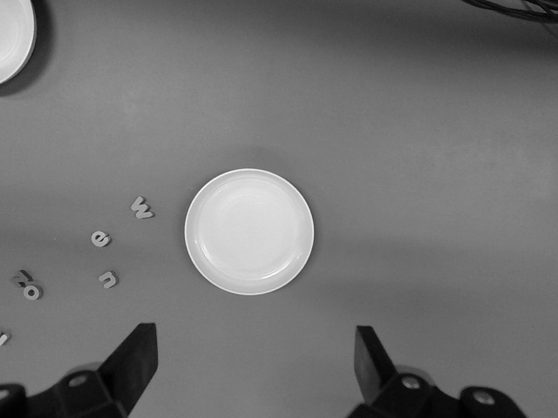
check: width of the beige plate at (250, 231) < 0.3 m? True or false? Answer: true
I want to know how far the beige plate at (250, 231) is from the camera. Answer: 0.537 m
